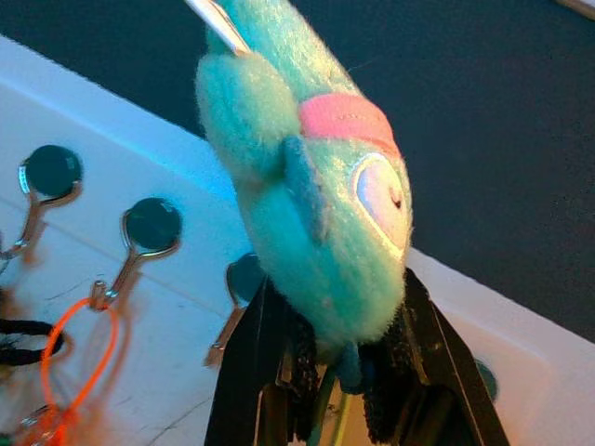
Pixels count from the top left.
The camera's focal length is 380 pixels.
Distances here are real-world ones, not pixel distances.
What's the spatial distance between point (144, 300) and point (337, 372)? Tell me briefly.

About 9.2 centimetres.

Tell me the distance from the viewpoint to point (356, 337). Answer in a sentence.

That's 7.0 centimetres.

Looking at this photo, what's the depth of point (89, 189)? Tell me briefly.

14.3 centimetres from the camera.

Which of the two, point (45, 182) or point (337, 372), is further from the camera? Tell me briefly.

Farther: point (45, 182)

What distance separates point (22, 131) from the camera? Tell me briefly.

Looks like 14.5 centimetres.

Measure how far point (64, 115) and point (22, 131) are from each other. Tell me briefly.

roughly 1.7 centimetres

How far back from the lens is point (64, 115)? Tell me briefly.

Approximately 14.6 centimetres.

